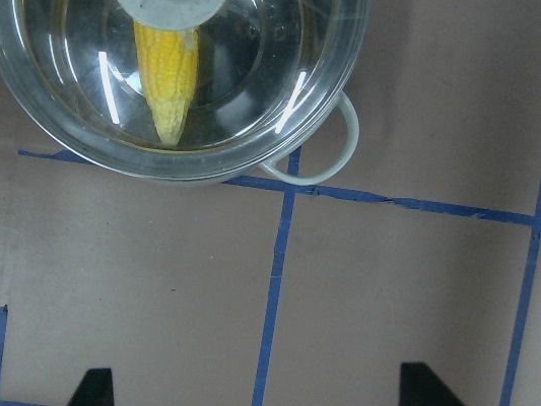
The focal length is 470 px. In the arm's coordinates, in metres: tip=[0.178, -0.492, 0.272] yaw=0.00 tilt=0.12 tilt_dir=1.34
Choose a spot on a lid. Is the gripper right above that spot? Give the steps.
Lid: at (278, 47)
Going straight down, the gripper lands at: (224, 269)
Gap right in the picture ≈ 0.047 m
Gap up in the picture ≈ 0.187 m
Picture right, in the arm's axes = (cos(yaw), sin(yaw)) = (cos(0.00), sin(0.00)) = (1.000, 0.000)
Picture up, in the arm's axes = (-sin(yaw), cos(yaw)) = (0.000, 1.000)
Move = gap right × picture right + gap up × picture up = 0.047 × (1.000, 0.000) + 0.187 × (0.000, 1.000) = (0.047, 0.187) m
Goal = tip + move = (0.178, -0.492) + (0.047, 0.187) = (0.225, -0.305) m
Length of the move = √(0.047² + 0.187²) = 0.193 m
Lined up (within 0.02 m)? 0.193 ≥ 0.02, so no
